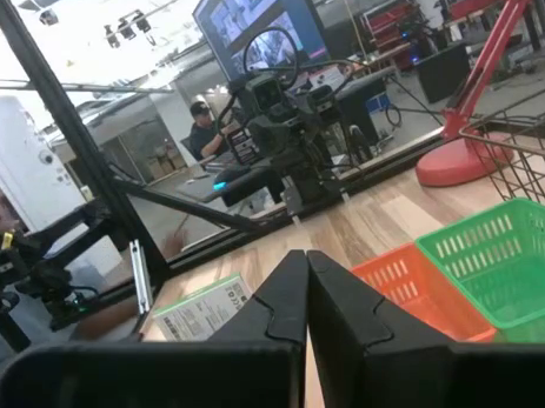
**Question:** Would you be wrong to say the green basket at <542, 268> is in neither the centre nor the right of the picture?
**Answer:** yes

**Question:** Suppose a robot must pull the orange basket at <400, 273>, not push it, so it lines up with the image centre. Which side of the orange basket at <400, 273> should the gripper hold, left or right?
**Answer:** left

